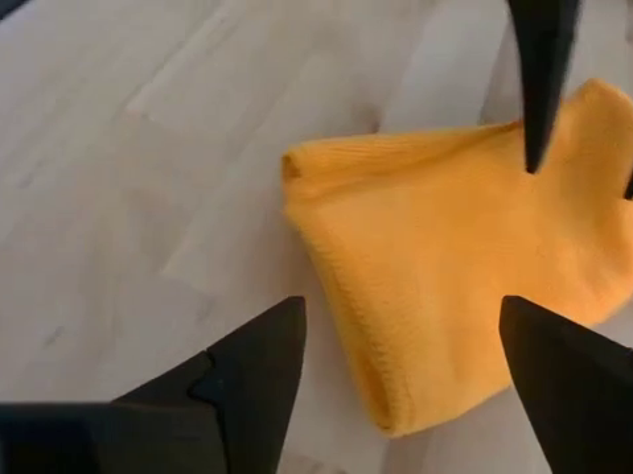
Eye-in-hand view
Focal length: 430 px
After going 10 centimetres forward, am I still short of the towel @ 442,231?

no

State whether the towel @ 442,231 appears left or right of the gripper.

right

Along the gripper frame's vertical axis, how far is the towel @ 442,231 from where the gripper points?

0.3 centimetres up

